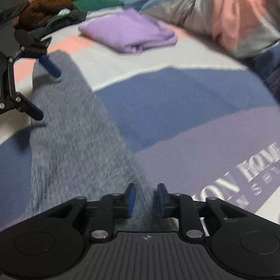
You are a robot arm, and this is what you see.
The camera is separated from the point at (275,153) by 7.8 inches.
In this photo, of the point at (76,104) and the point at (227,87), the one closer to the camera is the point at (76,104).
The range from the camera to the folded purple garment at pixel (130,39) is 12.3 inches.
For the point at (61,136) versus the point at (98,224), the deeper object is the point at (61,136).
Between the point at (244,146) and the point at (178,32), the greater distance from the camera belongs to the point at (178,32).
The folded purple garment at pixel (130,39) and the point at (98,224) sit about 14.4 inches from each other.
The 3D distance between the point at (178,32) and the point at (227,87) comes to 11.8 inches.
